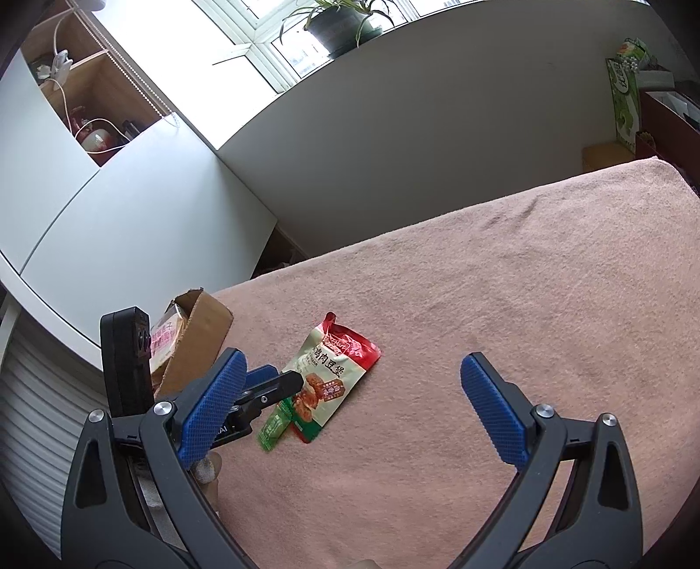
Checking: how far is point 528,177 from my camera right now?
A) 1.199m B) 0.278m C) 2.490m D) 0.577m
D
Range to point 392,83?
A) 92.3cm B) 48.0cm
B
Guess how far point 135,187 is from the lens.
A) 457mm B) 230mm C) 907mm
A
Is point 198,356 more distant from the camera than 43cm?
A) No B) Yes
A
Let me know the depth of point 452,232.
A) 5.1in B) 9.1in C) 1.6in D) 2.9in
B
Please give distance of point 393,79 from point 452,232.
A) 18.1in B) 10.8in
A
